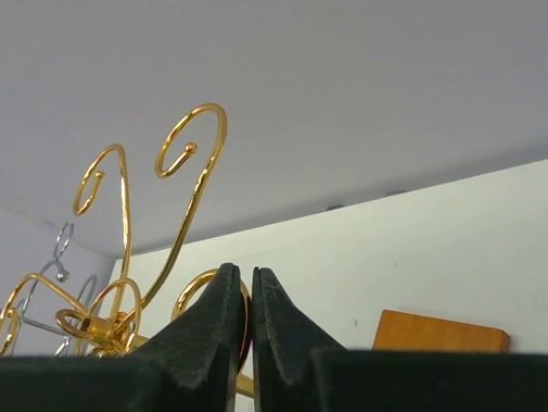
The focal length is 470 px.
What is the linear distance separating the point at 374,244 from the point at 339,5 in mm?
285

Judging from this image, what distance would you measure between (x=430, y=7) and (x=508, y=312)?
26.9 cm

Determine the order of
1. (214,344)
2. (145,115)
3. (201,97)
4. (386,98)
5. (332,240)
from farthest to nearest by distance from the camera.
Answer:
(332,240), (145,115), (201,97), (386,98), (214,344)

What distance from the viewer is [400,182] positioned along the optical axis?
57.3 centimetres

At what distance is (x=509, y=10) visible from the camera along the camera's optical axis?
35.3 cm

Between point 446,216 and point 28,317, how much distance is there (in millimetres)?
751

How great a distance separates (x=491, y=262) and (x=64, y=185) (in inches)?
24.09

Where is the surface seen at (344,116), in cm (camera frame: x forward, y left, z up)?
(49.0, -7.2, 9.1)

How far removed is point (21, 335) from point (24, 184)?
29.2cm

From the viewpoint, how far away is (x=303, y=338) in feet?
0.285

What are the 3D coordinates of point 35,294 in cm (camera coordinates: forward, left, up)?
(87.0, 45.4, -16.7)

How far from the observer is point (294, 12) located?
38.3cm

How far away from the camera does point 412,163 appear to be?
1.778ft

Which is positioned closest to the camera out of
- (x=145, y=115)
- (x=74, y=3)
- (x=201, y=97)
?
(x=74, y=3)

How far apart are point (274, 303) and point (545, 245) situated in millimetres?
407

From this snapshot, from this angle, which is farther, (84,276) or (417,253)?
(84,276)

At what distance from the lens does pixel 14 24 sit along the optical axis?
44.0 centimetres

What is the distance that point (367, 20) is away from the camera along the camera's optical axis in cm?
38.0

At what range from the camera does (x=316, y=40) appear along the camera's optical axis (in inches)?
15.98

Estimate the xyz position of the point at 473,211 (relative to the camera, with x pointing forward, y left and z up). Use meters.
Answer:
(0.496, -0.207, -0.006)

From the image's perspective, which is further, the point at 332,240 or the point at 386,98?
the point at 332,240

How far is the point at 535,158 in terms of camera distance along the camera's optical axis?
48.6 centimetres

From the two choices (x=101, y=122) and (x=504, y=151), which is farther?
(x=101, y=122)
